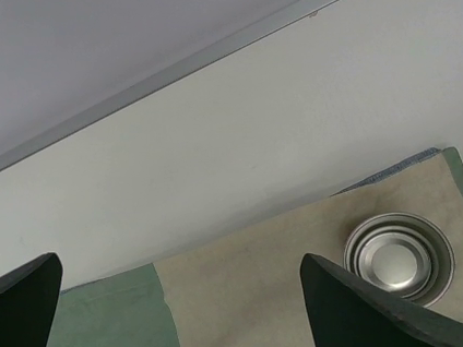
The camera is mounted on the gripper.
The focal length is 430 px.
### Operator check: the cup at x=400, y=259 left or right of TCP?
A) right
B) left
A

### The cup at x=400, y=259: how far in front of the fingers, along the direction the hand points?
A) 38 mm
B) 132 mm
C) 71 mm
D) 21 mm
B

